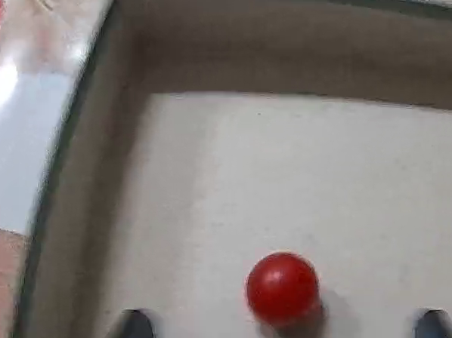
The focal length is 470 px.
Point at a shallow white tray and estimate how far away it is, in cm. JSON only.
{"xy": [370, 35], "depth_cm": 15.1}
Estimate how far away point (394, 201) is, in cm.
14.7
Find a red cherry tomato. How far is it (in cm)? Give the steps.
Pixel: (281, 290)
Endpoints: (249, 309), (315, 272)
Size in the image = √((315 - 249)² + (309 - 272)²) = 76 px
Actual size ≈ 2.0 cm
Depth = focal length × actual size / size in the image = 470 × 2.0 / 76 = 12.4 cm
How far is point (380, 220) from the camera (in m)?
0.145
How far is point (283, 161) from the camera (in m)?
0.152
